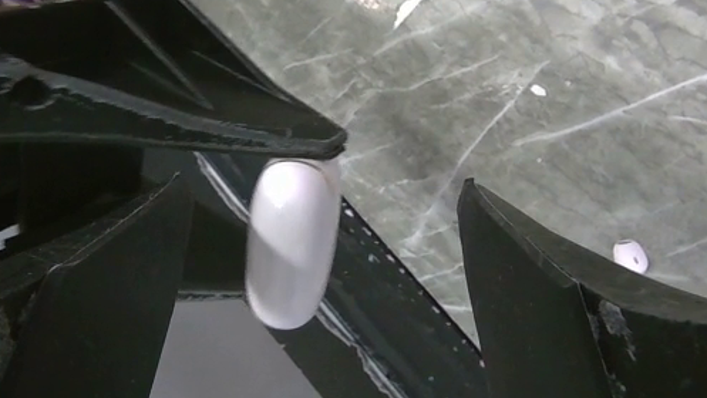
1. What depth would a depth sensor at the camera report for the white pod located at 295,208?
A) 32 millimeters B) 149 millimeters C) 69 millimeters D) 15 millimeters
B
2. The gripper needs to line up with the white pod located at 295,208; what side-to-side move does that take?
Left by 7 millimeters
